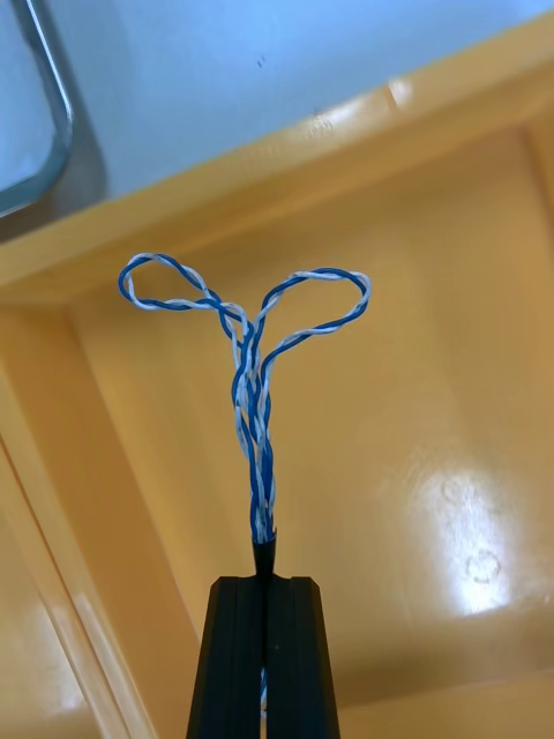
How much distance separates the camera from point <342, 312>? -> Around 25 centimetres.
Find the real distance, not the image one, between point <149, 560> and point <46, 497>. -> Around 8 centimetres.
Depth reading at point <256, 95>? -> Around 24 centimetres.
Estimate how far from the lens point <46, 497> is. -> Around 22 centimetres.
